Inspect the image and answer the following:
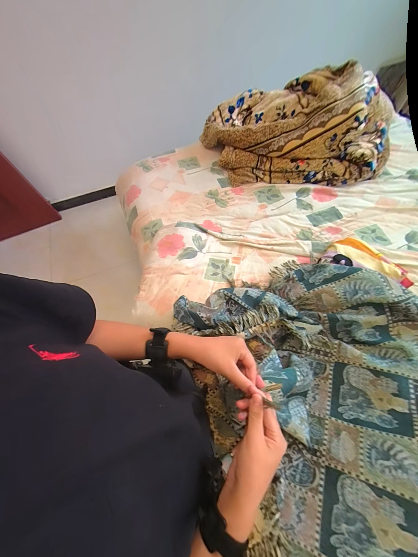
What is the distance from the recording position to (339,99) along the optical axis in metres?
0.93

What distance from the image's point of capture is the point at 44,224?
1.80 metres

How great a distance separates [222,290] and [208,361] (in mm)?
395

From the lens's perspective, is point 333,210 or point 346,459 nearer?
point 346,459

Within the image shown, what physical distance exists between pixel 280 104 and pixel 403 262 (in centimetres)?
97.2

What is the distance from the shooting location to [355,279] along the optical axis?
0.70 m

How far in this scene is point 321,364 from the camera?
2.353 ft

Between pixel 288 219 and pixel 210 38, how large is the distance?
734mm

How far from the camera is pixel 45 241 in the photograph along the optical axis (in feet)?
5.35

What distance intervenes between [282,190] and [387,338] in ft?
2.52

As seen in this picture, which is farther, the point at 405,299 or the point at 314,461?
the point at 405,299

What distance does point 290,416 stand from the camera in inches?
24.25

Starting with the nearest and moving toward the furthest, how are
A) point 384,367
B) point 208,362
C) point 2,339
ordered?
1. point 2,339
2. point 208,362
3. point 384,367

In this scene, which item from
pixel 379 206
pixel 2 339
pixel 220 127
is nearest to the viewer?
pixel 2 339

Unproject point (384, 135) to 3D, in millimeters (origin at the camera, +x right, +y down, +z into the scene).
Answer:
(854, -696, 1029)

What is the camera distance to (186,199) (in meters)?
1.09

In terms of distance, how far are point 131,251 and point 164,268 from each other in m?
0.78

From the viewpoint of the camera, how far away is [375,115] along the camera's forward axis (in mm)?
1003

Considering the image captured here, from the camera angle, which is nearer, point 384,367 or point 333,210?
point 384,367

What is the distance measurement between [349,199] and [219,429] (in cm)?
113.0

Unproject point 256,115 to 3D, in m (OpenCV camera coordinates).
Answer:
(0.255, -0.881, 1.142)

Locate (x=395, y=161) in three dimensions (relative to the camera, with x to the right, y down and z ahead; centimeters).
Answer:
(99.8, -62.6, 113.1)

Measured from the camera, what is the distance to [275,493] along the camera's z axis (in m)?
0.54
